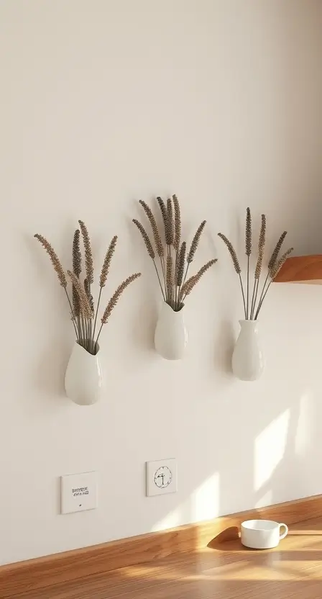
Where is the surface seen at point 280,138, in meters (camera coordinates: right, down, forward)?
(0.34, -0.45, 1.88)

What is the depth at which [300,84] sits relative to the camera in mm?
1930

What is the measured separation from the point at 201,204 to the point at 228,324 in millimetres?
322

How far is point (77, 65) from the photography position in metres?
1.50

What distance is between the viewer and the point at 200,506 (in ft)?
5.55

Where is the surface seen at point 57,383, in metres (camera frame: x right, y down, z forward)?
(-0.23, 0.18, 1.46)

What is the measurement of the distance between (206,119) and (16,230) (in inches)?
24.4

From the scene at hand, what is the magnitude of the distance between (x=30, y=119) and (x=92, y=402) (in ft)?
2.05

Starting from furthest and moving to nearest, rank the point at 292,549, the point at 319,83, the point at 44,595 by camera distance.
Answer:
1. the point at 319,83
2. the point at 292,549
3. the point at 44,595

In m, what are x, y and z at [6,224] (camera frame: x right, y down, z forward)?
(-0.32, -0.16, 1.39)

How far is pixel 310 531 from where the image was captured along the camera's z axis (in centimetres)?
179

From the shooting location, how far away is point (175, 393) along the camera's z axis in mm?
1652

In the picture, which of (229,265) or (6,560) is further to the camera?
(229,265)

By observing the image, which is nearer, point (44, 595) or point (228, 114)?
point (44, 595)

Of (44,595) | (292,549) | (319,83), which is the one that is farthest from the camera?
(319,83)

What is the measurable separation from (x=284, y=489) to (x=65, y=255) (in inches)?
36.7

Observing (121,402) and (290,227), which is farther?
(290,227)

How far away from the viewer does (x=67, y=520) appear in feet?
4.82

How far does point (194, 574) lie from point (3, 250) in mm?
824

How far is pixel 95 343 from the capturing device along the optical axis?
1470 millimetres

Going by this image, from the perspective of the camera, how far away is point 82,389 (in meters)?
1.41

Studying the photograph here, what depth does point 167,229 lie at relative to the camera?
159 cm

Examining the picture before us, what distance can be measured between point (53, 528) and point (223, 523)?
477mm
